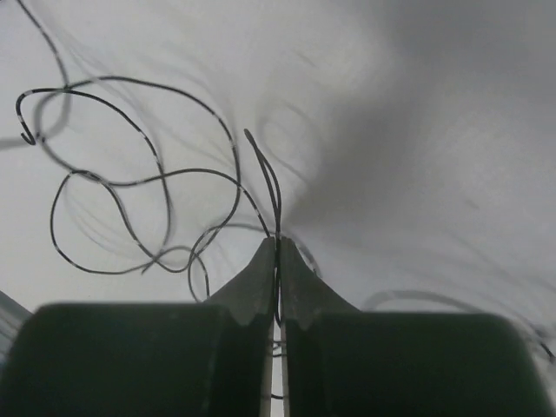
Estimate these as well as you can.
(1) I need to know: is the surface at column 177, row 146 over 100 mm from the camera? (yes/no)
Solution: yes
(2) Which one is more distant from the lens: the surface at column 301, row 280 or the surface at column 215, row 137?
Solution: the surface at column 215, row 137
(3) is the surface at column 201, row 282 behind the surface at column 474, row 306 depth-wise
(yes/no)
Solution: yes
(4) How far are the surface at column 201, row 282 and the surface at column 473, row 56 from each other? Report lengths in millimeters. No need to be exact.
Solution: 163 mm
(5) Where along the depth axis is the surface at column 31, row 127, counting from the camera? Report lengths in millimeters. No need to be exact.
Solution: 184 mm
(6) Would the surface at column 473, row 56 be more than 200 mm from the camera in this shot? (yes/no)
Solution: no
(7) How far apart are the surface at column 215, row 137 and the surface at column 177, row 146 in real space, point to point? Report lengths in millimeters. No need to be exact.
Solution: 21 mm
